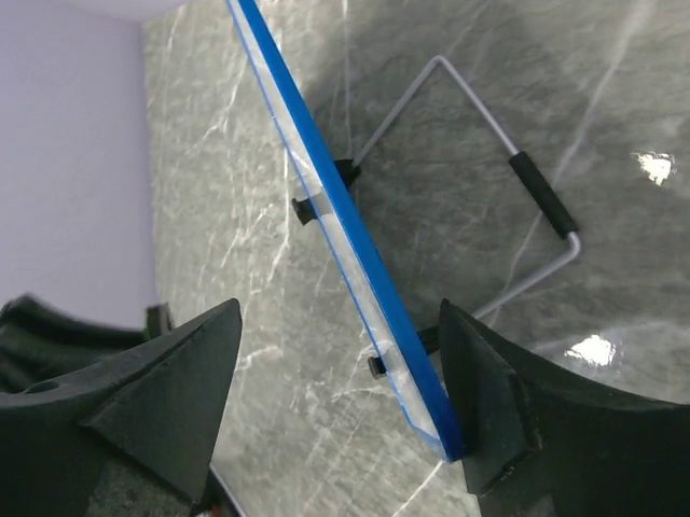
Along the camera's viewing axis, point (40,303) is 33.9 centimeters out.
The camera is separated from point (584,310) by 22.3 centimeters.
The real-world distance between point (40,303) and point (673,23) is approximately 44.4 centimeters.
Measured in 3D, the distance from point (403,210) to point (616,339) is 15.8 centimeters.
